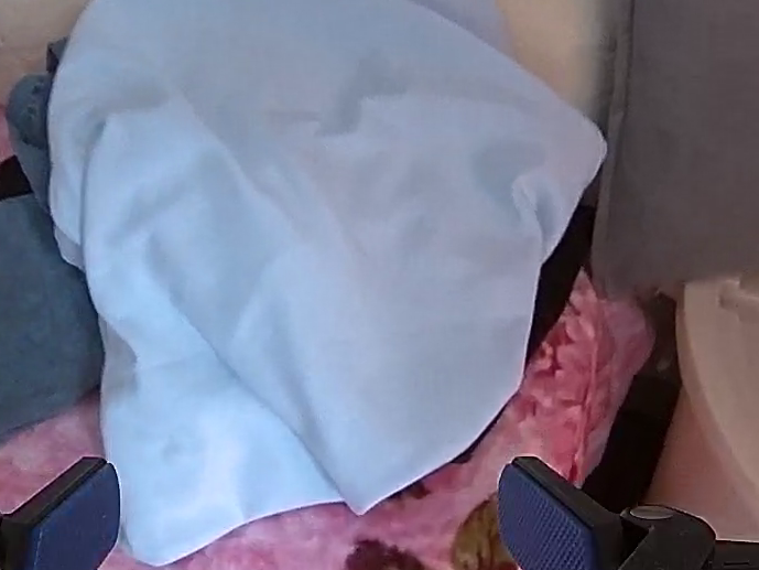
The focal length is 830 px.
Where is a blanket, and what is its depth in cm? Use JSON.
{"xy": [317, 194], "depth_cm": 49.4}
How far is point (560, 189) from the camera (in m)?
0.509
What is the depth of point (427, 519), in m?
0.512
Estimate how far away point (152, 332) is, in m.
0.513
